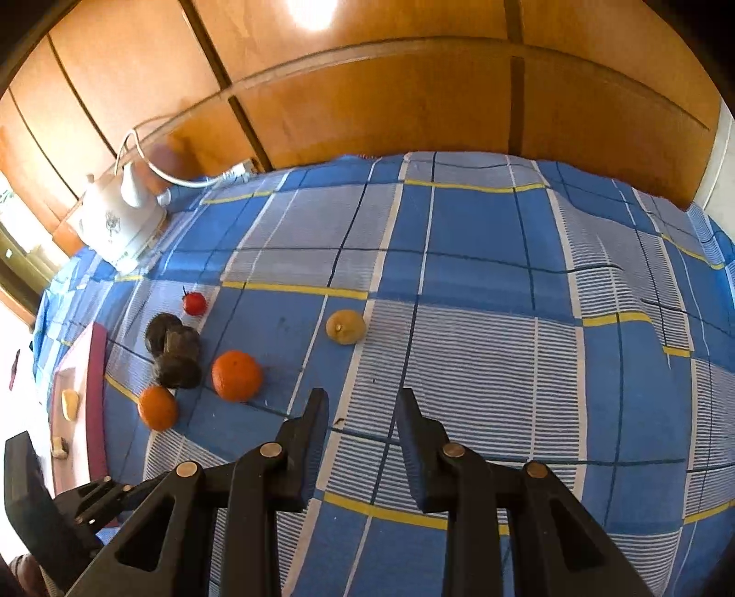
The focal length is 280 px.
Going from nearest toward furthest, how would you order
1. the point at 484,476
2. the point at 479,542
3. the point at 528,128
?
the point at 479,542, the point at 484,476, the point at 528,128

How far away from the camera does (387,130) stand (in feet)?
1.038

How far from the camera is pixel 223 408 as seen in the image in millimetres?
206

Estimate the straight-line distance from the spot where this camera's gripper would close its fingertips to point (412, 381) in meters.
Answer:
0.066

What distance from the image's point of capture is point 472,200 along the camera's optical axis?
0.258 m

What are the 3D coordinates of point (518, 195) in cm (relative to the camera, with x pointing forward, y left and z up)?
(24.5, -16.6, 13.2)

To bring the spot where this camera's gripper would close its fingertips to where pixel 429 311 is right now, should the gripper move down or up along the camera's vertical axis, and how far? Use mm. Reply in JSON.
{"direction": "up", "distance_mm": 43}

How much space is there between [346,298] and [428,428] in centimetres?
15.4

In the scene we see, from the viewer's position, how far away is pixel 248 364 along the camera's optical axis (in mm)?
193

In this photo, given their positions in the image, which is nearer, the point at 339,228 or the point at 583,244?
the point at 583,244

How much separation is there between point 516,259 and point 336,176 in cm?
23.9

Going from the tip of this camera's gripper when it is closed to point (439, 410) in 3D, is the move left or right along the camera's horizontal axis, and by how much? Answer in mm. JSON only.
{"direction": "right", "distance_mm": 49}

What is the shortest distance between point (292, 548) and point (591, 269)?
314 millimetres

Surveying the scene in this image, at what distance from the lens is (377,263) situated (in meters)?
0.242

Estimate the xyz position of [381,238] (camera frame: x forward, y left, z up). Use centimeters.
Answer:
(25.6, -1.9, 7.7)

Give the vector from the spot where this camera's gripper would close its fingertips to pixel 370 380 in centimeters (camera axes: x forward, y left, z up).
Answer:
(6.5, -0.5, -0.5)

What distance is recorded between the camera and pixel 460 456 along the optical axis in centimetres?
7.6

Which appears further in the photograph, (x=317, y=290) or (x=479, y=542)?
(x=317, y=290)

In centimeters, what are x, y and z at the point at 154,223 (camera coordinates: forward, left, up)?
(37.2, 36.0, 16.8)

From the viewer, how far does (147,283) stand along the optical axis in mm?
316

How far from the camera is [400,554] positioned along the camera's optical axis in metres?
0.128

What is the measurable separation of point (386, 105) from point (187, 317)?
35.2 centimetres

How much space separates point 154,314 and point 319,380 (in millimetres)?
246

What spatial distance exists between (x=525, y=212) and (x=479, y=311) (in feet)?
0.424

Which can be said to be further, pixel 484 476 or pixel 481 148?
pixel 481 148

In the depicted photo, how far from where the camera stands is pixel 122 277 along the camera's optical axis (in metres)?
0.369

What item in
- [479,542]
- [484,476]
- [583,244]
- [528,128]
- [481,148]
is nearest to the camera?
[479,542]
